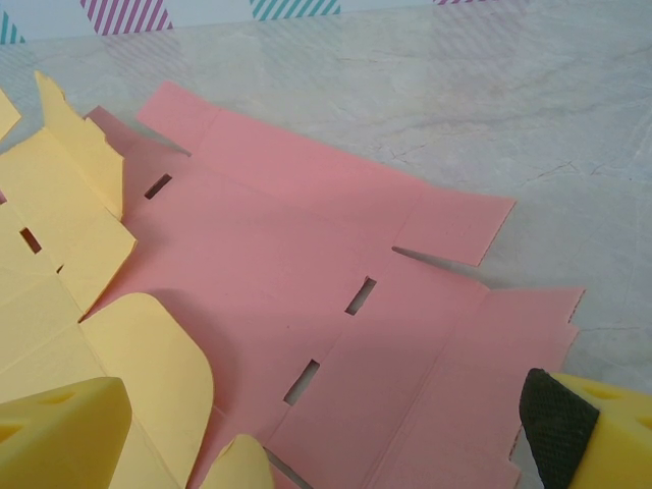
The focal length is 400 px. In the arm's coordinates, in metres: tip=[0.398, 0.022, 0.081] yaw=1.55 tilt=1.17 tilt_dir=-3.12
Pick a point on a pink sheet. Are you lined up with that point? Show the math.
Pink sheet: pixel (336, 295)
Going straight down, the gripper lands at: (347, 464)
Gap right in the image ≈ -0.001 m
Gap up in the image ≈ 0.072 m
Image right, in the arm's axes = (cos(yaw), sin(yaw)) = (cos(1.55), sin(1.55)) = (0.021, 1.000)
Image up, in the arm's axes = (-sin(yaw), cos(yaw)) = (-1.000, 0.021)
Move = gap right · image right + gap up · image up = -0.001 · (0.021, 1.000) + 0.072 · (-1.000, 0.021) = (-0.072, 0.001) m
Target = tip + move = (0.398, 0.022) + (-0.072, 0.001) = (0.326, 0.023) m
Distance to move = √((-0.072)² + 0.001²) = 0.072 m
Lined up (within 0.02 m)? 0.072 ≥ 0.02, so no
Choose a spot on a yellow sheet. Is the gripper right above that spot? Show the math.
Yellow sheet: pixel (71, 234)
Going straight down, the gripper lands at: (347, 464)
Gap right in the image ≈ -0.152 m
Gap up in the image ≈ 0.119 m
Image right, in the arm's axes = (cos(yaw), sin(yaw)) = (cos(1.55), sin(1.55)) = (0.021, 1.000)
Image up, in the arm's axes = (-sin(yaw), cos(yaw)) = (-1.000, 0.021)
Move = gap right · image right + gap up · image up = -0.152 · (0.021, 1.000) + 0.119 · (-1.000, 0.021) = (-0.122, -0.150) m
Target = tip + move = (0.398, 0.022) + (-0.122, -0.150) = (0.276, -0.128) m
Distance to move = √((-0.122)² + (-0.150)²) = 0.193 m
Lined up (within 0.02 m)? 0.193 ≥ 0.02, so no
